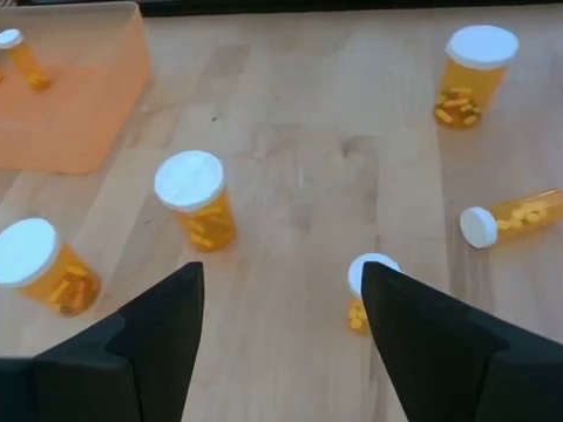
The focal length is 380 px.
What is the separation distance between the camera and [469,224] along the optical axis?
261 mm

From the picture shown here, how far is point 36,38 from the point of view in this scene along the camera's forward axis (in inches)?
16.54

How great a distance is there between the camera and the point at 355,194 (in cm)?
29.8

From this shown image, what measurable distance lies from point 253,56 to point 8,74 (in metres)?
0.31

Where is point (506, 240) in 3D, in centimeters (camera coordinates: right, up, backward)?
(15.0, -2.0, -26.6)

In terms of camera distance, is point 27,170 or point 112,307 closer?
point 112,307

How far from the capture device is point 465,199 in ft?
0.94

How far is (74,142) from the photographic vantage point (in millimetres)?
305

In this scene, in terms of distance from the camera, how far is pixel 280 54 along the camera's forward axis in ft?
1.34

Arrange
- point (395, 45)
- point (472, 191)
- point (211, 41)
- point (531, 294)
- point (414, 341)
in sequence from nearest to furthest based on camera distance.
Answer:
point (414, 341), point (531, 294), point (472, 191), point (395, 45), point (211, 41)

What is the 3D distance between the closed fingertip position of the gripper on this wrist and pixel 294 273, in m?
0.16

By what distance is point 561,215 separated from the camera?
26.0cm

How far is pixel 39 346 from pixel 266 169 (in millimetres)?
214

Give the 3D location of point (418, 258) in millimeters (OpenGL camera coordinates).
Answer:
(91, -32, -263)

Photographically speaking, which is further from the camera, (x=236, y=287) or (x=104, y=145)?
(x=104, y=145)

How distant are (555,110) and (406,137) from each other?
4.84 inches

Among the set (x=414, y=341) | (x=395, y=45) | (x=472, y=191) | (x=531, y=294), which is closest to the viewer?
(x=414, y=341)

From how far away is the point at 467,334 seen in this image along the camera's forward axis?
6.7 cm

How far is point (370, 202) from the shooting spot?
11.54 inches

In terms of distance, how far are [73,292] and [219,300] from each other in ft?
0.33

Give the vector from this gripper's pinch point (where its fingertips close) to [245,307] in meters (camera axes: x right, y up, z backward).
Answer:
(-0.025, -0.044, -0.142)

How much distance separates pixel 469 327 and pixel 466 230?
0.22m

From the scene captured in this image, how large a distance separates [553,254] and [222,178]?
0.717ft

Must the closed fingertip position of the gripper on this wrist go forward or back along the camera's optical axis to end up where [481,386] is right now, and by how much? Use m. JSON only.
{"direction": "back", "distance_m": 0.048}

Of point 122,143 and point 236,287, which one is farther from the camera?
point 122,143

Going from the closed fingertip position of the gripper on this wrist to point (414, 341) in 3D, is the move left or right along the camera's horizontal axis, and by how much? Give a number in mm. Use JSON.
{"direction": "right", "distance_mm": 26}

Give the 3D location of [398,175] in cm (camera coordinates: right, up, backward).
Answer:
(9.0, 2.8, -30.5)
